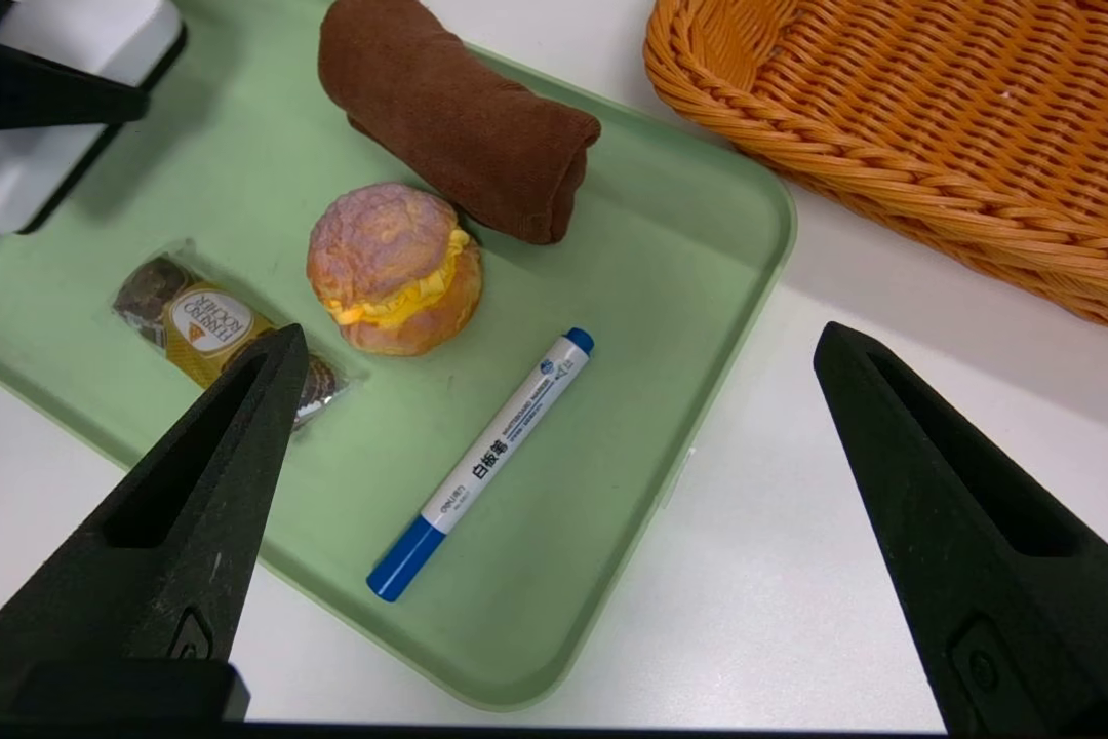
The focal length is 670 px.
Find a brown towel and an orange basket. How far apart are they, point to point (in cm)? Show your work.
Brown towel: pixel (493, 142), depth ≈ 26.8 cm
Orange basket: pixel (954, 114), depth ≈ 29.1 cm
Difference in the image plane ≈ 20.4 cm
Depth difference = 29.1 − 26.8 = 2.3 cm
Total distance = √(difference in the image plane² + depth difference²) = √(20.4² + 2.3²) = 20.5 cm
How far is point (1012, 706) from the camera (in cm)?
6.9
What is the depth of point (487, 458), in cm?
28.8
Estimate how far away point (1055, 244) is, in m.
0.205
